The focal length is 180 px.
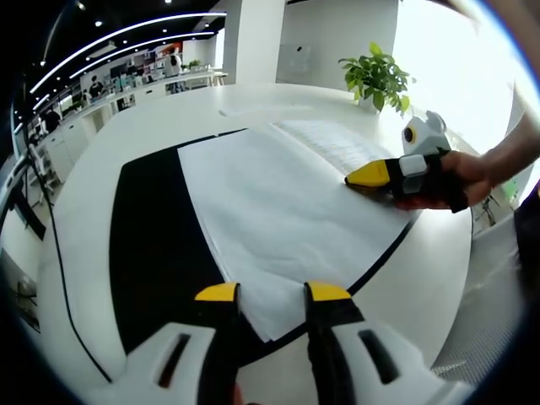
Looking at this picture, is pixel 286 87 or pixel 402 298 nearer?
pixel 402 298

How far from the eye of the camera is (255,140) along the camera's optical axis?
285mm

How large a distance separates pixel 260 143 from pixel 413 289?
0.289 metres

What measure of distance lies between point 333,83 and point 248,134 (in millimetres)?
2798

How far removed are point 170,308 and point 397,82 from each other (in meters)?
0.986

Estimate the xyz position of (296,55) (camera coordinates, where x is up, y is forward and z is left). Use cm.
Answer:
(268.8, 239.6, -44.3)

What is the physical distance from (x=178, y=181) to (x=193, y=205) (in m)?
0.053

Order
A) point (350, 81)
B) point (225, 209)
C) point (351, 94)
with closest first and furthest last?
point (225, 209) → point (350, 81) → point (351, 94)

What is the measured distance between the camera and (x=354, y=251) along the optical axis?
0.483 feet

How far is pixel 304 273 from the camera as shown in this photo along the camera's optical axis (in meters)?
0.132

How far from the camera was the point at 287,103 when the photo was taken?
1.732ft

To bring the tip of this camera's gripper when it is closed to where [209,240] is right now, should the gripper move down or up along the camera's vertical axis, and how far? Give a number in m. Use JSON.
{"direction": "up", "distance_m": 0.025}

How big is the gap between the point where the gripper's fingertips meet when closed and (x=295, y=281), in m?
0.019

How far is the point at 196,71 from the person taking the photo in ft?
10.117

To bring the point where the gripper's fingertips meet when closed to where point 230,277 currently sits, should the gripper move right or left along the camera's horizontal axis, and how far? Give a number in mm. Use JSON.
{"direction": "left", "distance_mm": 36}

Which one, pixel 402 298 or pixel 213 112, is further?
pixel 213 112

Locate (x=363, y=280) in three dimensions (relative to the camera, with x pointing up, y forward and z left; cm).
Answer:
(-6.8, 13.1, -8.0)

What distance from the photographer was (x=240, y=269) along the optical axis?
132 millimetres

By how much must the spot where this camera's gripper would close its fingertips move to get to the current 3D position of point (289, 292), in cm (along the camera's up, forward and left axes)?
(-0.9, 0.6, -1.0)

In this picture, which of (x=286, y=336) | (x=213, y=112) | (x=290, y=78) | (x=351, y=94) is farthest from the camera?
(x=290, y=78)

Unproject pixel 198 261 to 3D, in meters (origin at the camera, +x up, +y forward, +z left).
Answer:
(-0.049, 0.134, 0.061)

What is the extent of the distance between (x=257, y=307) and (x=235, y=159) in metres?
0.191

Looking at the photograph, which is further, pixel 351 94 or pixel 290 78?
pixel 290 78

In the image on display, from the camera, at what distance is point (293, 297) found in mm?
119

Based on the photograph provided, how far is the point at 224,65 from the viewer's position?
2.226 meters

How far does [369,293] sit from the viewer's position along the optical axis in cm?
12.3

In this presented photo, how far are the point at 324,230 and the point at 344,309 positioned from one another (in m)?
0.095
